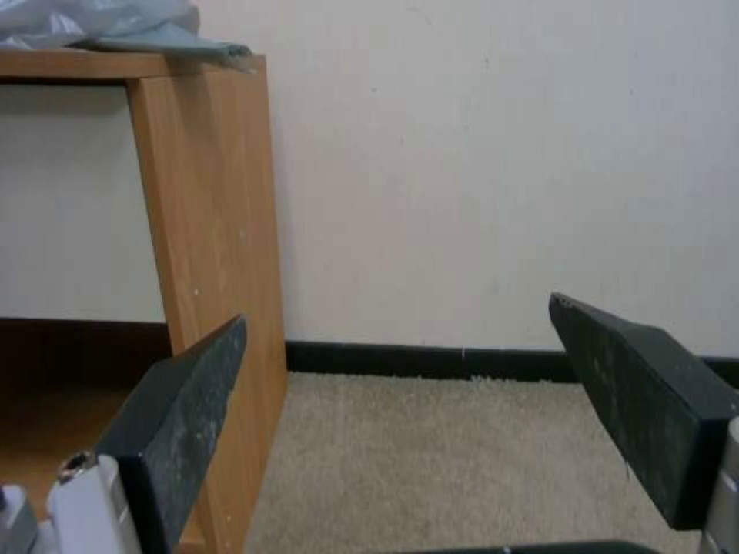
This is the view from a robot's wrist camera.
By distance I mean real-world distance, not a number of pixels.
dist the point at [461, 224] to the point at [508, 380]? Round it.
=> 28cm
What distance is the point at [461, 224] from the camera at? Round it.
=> 68cm
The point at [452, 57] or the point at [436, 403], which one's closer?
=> the point at [452, 57]
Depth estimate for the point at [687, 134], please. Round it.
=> 62cm
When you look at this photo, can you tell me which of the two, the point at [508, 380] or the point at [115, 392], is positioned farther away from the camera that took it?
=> the point at [508, 380]
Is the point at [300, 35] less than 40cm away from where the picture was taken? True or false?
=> false
